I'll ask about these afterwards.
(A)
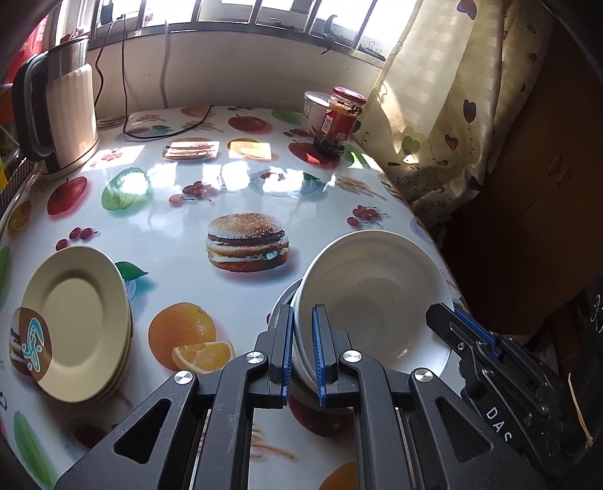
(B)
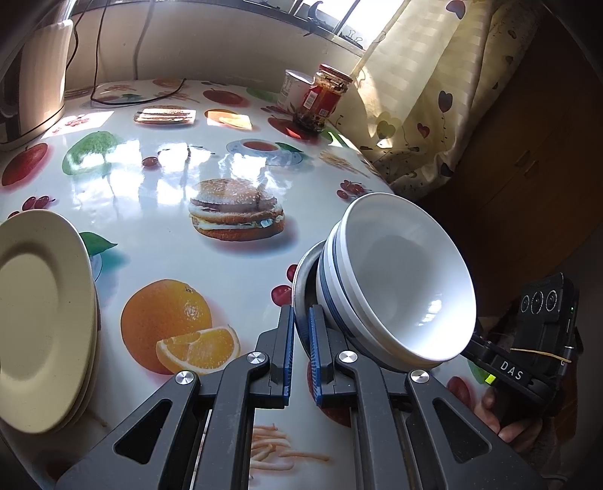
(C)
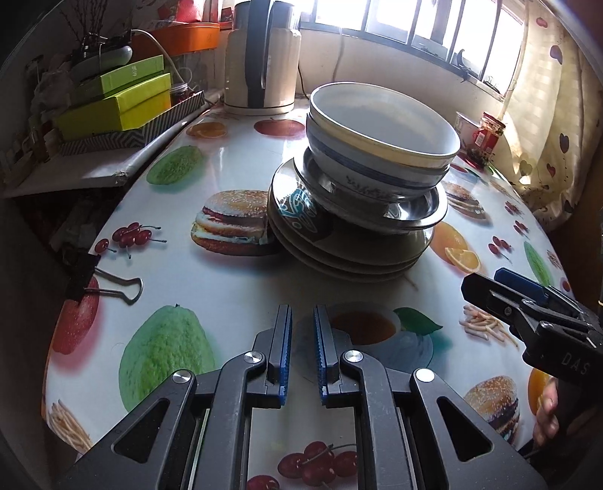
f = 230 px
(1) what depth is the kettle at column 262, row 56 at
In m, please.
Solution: The depth is 0.24 metres.
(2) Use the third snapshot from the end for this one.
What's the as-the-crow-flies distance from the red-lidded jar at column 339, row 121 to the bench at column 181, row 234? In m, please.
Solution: It's about 0.32 metres.
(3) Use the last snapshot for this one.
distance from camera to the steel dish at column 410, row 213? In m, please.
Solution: I'd estimate 0.15 metres.
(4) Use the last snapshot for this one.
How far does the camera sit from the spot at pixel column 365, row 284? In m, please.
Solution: Looks like 0.17 metres.
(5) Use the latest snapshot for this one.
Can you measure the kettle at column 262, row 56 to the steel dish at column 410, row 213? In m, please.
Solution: Around 0.30 metres, point to point.
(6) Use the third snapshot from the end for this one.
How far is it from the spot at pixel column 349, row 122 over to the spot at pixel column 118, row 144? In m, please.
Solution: Estimated: 0.43 metres.
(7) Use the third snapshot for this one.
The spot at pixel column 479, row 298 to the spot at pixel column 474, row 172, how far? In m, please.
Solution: approx 0.42 metres
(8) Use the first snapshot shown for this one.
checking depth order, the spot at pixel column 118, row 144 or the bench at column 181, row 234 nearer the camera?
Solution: Pretty sure it's the bench at column 181, row 234.
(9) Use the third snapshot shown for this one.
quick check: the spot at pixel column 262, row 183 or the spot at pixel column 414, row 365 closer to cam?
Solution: I'd say the spot at pixel column 414, row 365.
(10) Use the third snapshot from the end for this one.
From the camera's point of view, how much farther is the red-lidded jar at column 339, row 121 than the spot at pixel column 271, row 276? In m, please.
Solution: The red-lidded jar at column 339, row 121 sits 0.12 metres further back.
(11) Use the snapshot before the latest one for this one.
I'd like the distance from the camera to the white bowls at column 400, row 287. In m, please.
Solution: 0.16 metres.
